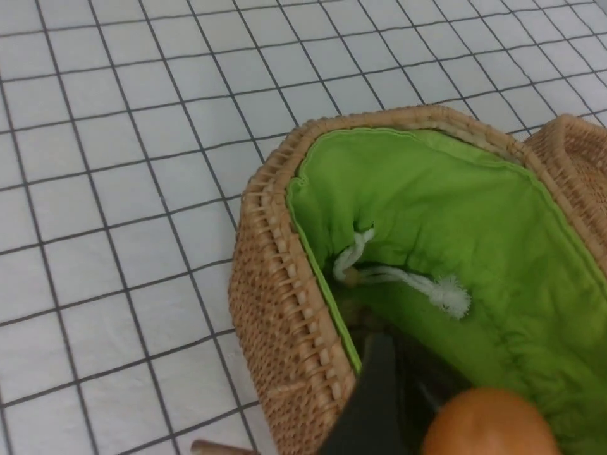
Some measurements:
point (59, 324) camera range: 358 millimetres
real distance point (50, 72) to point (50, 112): 44 millimetres
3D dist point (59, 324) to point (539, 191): 292 millimetres
